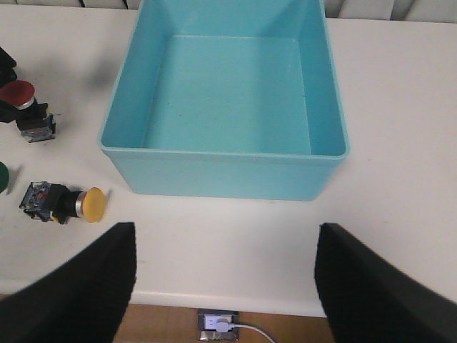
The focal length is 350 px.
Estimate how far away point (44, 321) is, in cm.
6.1
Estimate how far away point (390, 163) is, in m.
0.440
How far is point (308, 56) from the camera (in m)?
0.495
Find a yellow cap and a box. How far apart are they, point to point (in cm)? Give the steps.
Yellow cap: at (93, 206), depth ~ 37.7 cm
Box: at (226, 108), depth ~ 48.4 cm
Difference in the image plane ~ 18.6 cm
Depth difference = 48.4 - 37.7 = 10.7 cm
Total distance = sqrt(difference in the image plane**2 + depth difference**2) = sqrt(18.6**2 + 10.7**2) = 21.5 cm
